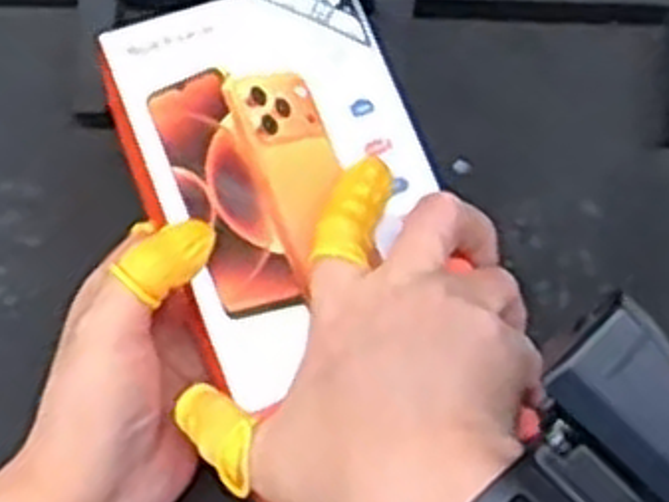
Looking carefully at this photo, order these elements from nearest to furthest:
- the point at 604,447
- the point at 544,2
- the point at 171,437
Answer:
1. the point at 604,447
2. the point at 171,437
3. the point at 544,2

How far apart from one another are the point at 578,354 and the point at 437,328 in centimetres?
4.9

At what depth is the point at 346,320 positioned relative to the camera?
390 millimetres

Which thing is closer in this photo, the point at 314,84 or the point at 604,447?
the point at 604,447

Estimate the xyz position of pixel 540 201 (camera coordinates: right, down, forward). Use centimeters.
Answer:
(8.0, -1.9, 50.2)

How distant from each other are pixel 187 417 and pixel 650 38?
237 millimetres

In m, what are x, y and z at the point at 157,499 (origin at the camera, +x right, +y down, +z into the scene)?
(-0.059, 0.083, 0.432)

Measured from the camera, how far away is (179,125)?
438 millimetres

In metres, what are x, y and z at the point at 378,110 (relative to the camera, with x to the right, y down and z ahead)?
(0.015, -0.049, 0.448)

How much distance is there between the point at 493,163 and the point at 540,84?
0.037 m

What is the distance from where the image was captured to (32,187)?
0.505 metres

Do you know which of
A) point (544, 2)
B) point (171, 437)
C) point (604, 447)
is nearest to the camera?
point (604, 447)

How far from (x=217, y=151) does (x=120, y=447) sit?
0.339 feet

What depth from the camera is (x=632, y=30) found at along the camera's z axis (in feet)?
1.672

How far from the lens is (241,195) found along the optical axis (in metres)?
0.432

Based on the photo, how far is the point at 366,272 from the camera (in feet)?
1.313

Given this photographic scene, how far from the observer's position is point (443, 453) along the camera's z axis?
0.336m

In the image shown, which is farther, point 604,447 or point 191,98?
point 191,98

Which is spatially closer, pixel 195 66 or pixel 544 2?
pixel 195 66

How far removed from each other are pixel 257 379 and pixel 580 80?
0.186 m

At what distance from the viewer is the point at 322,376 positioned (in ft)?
1.252

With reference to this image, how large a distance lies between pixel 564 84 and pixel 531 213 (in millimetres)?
53

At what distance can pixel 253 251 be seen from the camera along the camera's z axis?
42.8 centimetres
